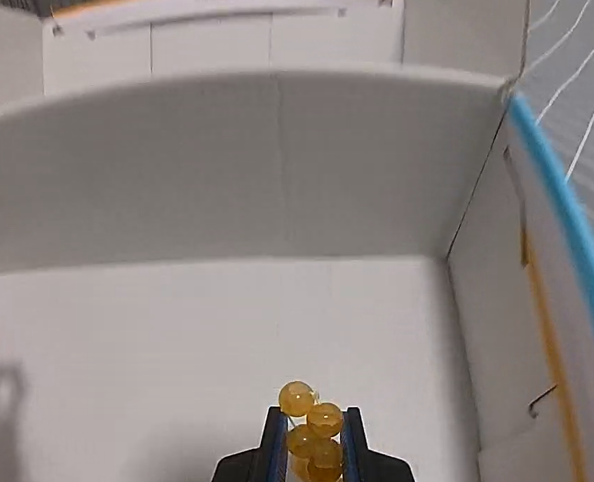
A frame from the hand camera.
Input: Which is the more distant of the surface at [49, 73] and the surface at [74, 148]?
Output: the surface at [49, 73]
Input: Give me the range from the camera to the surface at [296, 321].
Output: 221mm
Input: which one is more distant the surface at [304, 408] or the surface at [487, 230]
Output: the surface at [487, 230]
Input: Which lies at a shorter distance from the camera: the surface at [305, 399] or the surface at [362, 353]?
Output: the surface at [305, 399]
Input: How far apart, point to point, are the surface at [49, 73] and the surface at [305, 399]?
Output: 408mm
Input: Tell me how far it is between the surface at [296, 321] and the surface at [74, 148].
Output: 140mm
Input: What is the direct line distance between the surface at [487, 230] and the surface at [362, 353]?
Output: 86mm
